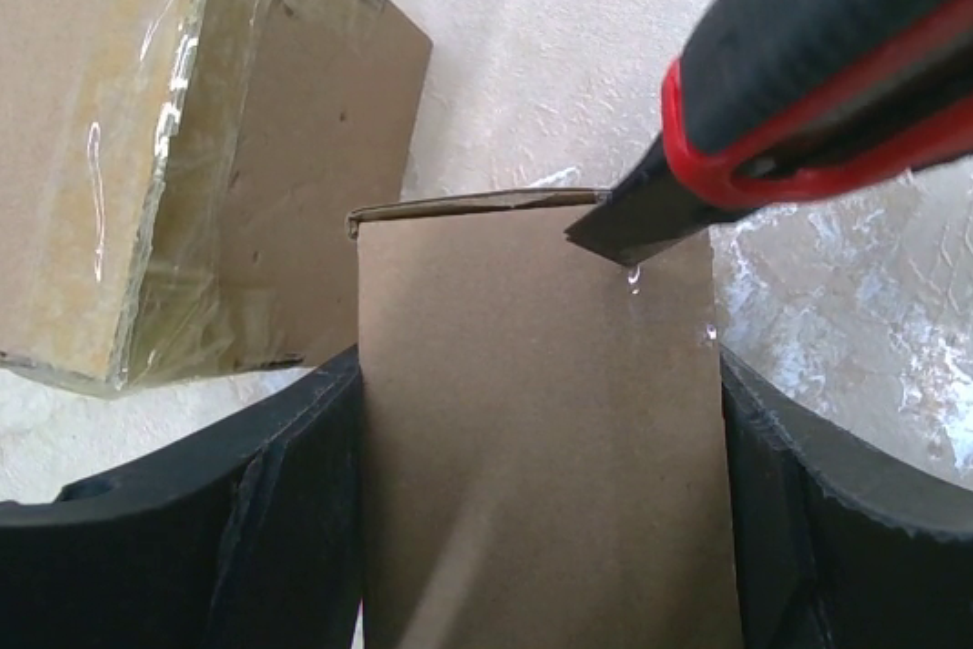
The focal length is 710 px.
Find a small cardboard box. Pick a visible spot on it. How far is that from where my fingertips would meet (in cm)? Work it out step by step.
Where the fingertips would meet: pixel (548, 360), depth ≈ 14.8 cm
Small cardboard box: pixel (549, 533), depth ≈ 10.8 cm
Forward = object depth - fingertip depth = 10.8 - 14.8 = -4.0 cm
Right of the fingertips ≈ 0.2 cm
Down from the fingertips ≈ 2.0 cm
Straight-line distance = √(forward² + right² + down²) = √((-4.0)² + 0.2² + 2.0²) = 4.5 cm
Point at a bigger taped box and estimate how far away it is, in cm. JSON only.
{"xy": [208, 86], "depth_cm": 14.6}
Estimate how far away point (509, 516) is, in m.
0.109
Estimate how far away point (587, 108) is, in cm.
22.7
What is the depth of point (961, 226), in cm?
20.0
